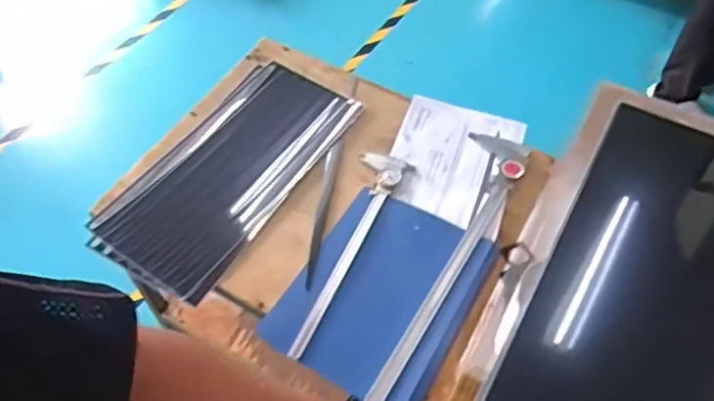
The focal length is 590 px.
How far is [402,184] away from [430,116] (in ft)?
0.51

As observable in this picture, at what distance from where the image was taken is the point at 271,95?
1.10 m

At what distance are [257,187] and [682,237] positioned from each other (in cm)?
94.9

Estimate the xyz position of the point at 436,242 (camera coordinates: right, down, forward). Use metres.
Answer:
(0.123, 0.064, 0.921)

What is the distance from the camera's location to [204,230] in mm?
929

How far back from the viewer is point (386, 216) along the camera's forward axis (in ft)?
3.12

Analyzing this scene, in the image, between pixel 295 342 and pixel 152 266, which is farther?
pixel 152 266

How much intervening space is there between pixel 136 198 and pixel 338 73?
42.7 centimetres

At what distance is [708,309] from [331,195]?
809 millimetres

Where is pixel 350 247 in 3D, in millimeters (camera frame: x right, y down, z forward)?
(-10, 73, 921)

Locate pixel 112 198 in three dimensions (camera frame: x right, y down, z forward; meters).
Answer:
(-0.389, -0.004, 0.947)

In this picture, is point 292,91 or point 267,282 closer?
point 267,282

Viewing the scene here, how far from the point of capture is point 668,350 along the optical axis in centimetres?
121.7

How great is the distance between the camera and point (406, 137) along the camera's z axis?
1032 millimetres

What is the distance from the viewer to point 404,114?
1.06m

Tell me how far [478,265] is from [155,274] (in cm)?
48.7

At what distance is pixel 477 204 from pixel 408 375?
30.8 centimetres

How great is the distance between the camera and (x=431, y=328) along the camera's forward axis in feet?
2.70

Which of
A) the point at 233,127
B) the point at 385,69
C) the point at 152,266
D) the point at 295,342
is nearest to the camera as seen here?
the point at 295,342

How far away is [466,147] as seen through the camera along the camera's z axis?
103.1cm

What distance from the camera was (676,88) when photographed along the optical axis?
1.74 metres

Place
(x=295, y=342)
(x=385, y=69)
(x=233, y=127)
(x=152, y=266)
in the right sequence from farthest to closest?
(x=385, y=69), (x=233, y=127), (x=152, y=266), (x=295, y=342)

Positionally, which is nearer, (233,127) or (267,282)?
(267,282)
